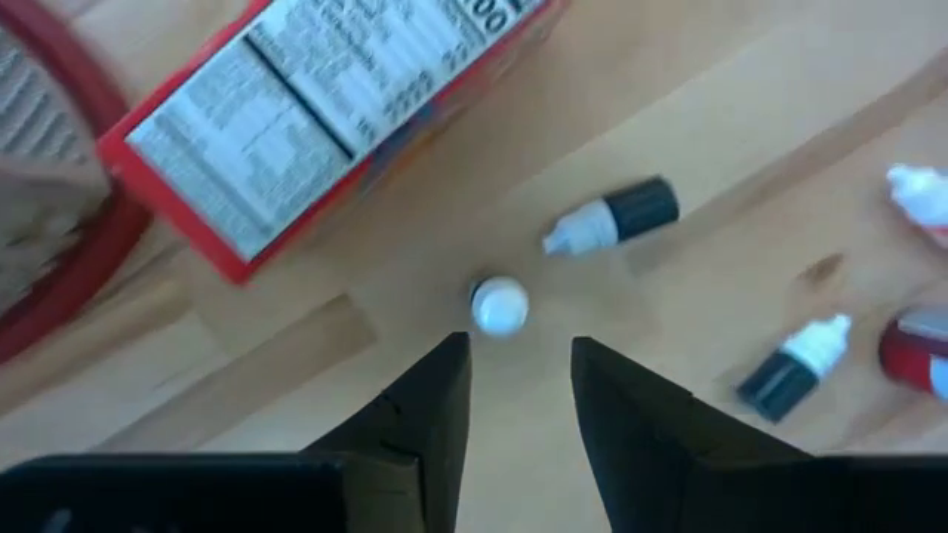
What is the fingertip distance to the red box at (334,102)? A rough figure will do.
0.07 m
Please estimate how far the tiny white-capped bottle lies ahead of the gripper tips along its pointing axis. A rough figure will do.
0.04 m
